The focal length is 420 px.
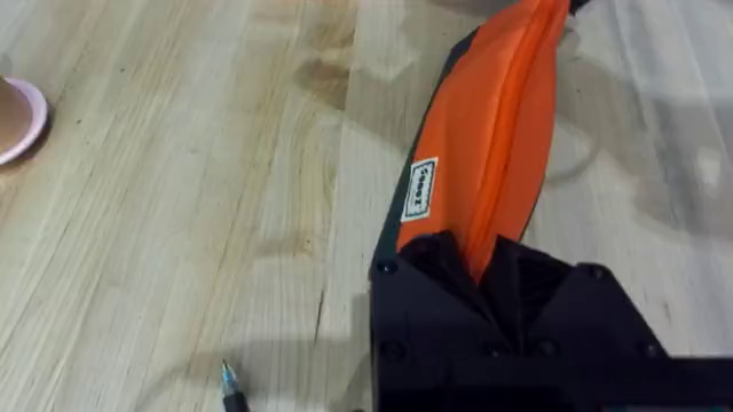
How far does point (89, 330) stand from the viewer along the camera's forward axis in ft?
0.80

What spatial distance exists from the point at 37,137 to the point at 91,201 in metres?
0.07

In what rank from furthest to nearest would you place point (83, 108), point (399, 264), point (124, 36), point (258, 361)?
1. point (124, 36)
2. point (83, 108)
3. point (258, 361)
4. point (399, 264)

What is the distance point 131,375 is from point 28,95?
0.720ft

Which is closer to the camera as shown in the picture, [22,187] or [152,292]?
[152,292]

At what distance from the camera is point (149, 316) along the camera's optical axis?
0.809 ft

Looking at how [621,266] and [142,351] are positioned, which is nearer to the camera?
[142,351]

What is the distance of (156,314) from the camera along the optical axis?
9.74 inches

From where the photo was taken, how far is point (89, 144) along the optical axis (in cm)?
29.6

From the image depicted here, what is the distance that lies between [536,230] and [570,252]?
0.081ft

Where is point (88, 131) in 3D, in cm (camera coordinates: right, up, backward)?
(-19.9, 5.7, -30.2)

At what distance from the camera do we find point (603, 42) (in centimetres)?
34.9

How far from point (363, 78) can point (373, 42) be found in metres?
0.04

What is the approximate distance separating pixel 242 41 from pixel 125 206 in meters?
0.16

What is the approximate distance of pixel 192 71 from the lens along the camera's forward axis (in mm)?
327

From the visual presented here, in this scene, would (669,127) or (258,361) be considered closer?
(258,361)

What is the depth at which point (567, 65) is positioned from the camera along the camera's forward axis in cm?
33.6

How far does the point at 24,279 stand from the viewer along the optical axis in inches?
10.03

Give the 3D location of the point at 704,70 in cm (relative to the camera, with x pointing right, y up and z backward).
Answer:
(27.8, 11.4, -33.9)

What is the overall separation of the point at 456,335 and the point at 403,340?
0.53 inches

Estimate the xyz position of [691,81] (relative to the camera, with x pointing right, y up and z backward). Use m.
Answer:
(0.262, 0.103, -0.333)

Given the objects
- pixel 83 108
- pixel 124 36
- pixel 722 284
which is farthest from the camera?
pixel 124 36

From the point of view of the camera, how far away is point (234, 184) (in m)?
0.28
